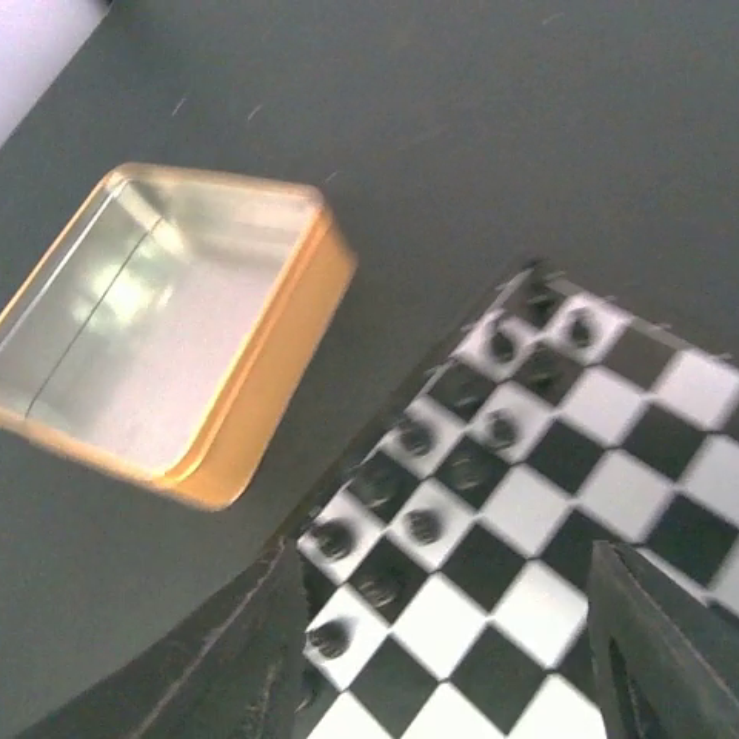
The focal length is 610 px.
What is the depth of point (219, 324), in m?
0.40
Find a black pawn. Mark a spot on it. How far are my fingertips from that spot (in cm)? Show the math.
Where the fingertips would meet: at (447, 581), depth ~ 9.6 cm
Black pawn: at (331, 639), depth ~ 26.9 cm
Forward = object depth - fingertip depth = 26.9 - 9.6 = 17.3 cm
Right of the fingertips ~ -4.7 cm
Down from the fingertips ~ 8.7 cm
Total distance = sqrt(forward**2 + right**2 + down**2) = sqrt(17.3**2 + (-4.7)**2 + 8.7**2) = 19.9 cm
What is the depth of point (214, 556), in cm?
31.9
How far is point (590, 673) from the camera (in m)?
0.24
